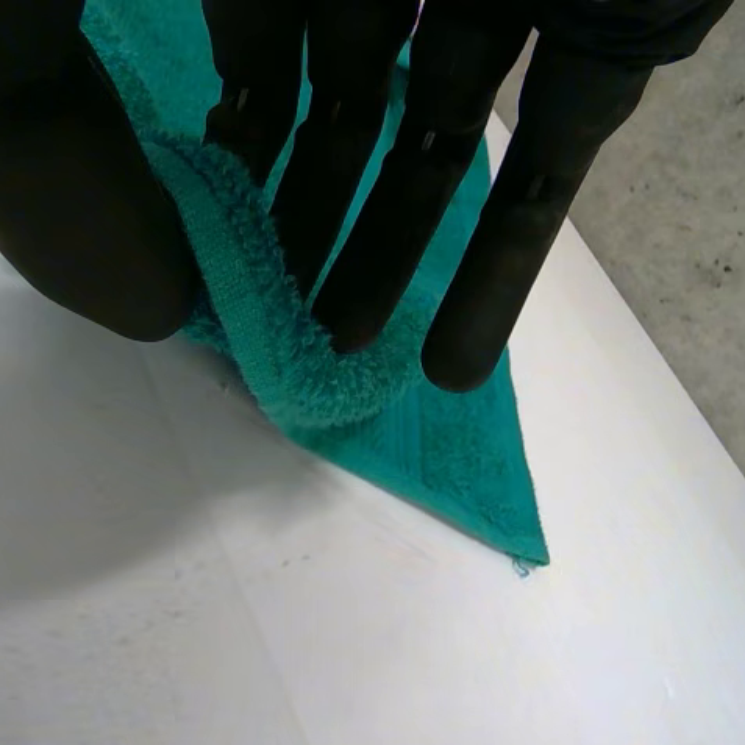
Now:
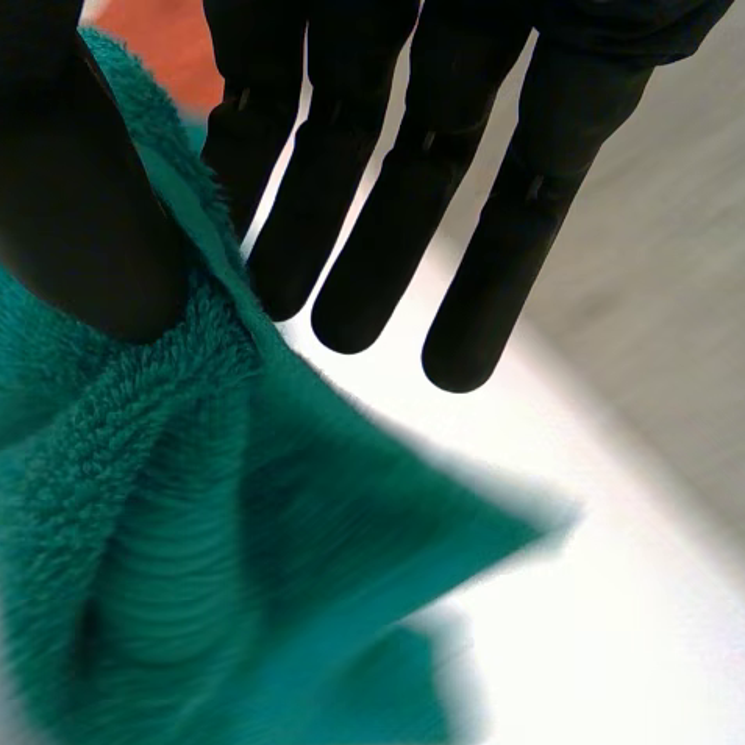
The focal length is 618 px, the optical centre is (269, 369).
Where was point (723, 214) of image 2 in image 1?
out of view
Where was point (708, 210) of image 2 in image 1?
out of view
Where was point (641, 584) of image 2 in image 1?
[722, 585]
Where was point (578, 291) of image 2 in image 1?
[675, 260]
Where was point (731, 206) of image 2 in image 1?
out of view
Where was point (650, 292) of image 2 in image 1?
out of view
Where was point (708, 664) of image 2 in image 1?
out of view
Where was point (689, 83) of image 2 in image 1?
out of view
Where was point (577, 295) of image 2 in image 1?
[672, 265]
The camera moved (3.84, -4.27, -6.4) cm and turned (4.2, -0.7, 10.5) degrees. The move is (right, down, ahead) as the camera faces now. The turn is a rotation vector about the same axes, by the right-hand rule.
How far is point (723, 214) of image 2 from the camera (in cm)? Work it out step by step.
In image 1: out of view, so can't triangulate
Estimated depth ≈ 51.5 cm
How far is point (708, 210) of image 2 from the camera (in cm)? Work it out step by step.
In image 1: out of view, so can't triangulate
Estimated depth ≈ 52.1 cm
